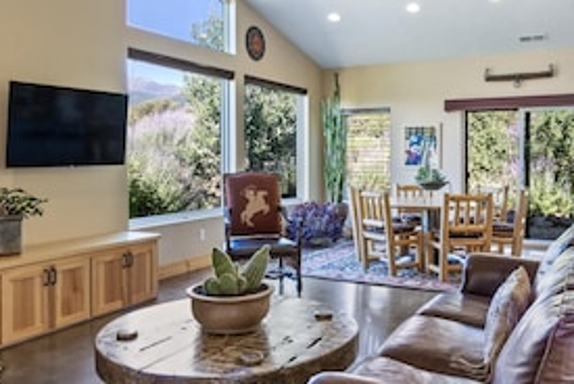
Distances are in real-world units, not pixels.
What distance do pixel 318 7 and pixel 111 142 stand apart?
10.6 feet

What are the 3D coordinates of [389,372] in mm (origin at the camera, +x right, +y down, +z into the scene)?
(359, 623, 2012)

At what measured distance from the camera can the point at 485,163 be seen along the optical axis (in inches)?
314

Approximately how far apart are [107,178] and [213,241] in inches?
74.4

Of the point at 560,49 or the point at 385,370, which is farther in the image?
the point at 560,49

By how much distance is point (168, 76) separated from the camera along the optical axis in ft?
19.8

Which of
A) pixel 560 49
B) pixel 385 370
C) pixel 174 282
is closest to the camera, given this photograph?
pixel 385 370

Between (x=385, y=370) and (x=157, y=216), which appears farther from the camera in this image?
(x=157, y=216)

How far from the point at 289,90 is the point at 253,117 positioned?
88 cm

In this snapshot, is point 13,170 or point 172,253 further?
point 172,253

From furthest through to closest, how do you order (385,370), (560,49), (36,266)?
(560,49) > (36,266) > (385,370)

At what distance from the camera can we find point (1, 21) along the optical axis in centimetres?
425

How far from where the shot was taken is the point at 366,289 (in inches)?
207

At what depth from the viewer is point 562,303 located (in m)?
1.53

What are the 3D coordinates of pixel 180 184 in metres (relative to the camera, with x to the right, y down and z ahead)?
(-1.17, -0.10, 6.39)

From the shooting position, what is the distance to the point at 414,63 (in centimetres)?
830

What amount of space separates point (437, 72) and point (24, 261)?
20.2ft

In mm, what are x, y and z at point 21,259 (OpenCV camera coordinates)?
(-1805, 453, 4009)

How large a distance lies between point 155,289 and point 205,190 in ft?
6.14

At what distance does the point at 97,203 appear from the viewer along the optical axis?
511 centimetres

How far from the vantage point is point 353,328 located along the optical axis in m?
2.84

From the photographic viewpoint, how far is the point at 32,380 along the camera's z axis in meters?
3.32

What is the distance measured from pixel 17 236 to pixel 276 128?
4.40 meters
